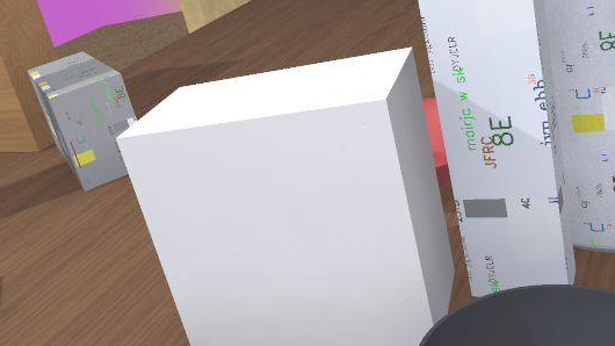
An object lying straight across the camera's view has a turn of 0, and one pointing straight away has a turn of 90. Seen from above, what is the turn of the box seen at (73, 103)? roughly 63 deg
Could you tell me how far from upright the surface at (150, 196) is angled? roughly 0 deg
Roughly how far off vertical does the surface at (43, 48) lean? roughly 0 deg
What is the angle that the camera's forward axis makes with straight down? roughly 68 deg
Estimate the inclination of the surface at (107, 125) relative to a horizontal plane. roughly 90 deg
